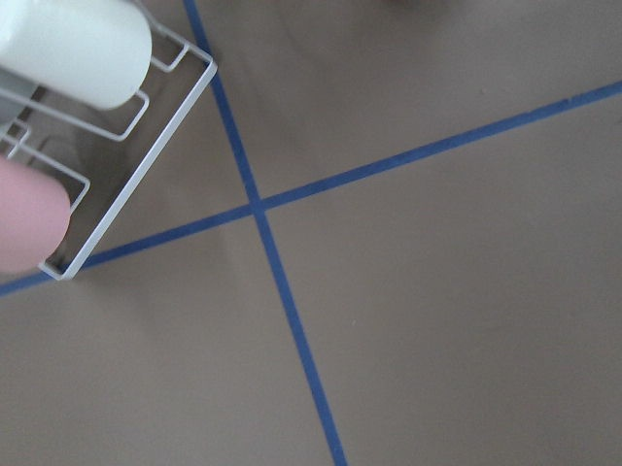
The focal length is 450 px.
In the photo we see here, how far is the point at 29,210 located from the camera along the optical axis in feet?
0.961

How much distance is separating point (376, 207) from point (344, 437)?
0.185 meters

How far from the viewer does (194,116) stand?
38.7 centimetres

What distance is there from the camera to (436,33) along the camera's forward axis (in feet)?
1.235

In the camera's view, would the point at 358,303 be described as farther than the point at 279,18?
No

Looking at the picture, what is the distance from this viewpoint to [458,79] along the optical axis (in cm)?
37.2

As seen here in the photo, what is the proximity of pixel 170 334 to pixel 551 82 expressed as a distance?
1.225 feet

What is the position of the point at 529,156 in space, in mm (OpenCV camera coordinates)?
(174, -63, 362)

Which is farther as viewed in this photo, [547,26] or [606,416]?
[547,26]

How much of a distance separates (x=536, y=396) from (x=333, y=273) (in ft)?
0.600

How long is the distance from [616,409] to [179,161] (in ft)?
1.309

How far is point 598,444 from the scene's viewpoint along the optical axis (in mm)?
342

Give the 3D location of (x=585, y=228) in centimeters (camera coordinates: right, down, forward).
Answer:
(21.5, -0.6, 35.4)

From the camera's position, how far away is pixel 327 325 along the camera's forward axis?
1.196 ft

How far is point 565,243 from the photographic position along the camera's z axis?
355 mm

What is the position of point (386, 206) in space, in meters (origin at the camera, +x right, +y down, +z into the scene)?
(0.061, -0.024, 0.368)

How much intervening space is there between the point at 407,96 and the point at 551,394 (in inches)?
10.29

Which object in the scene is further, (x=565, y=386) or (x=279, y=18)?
(x=279, y=18)

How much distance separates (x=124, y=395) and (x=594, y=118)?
44.2 centimetres

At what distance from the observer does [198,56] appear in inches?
15.34

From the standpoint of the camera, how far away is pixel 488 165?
1.195ft
